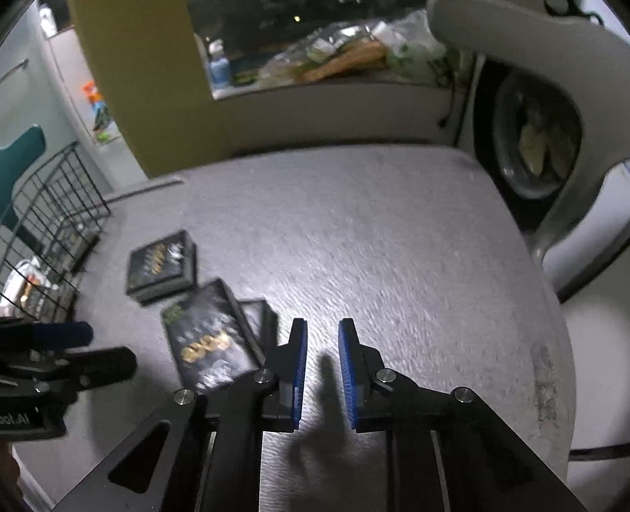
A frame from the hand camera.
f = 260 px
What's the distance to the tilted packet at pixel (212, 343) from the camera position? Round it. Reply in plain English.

I'd say 0.11 m.

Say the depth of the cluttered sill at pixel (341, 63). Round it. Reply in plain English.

Somewhere near 0.57 m.

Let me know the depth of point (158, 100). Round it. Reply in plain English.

I'd estimate 0.37 m.

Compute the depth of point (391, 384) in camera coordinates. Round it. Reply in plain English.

I'd say 0.07 m.

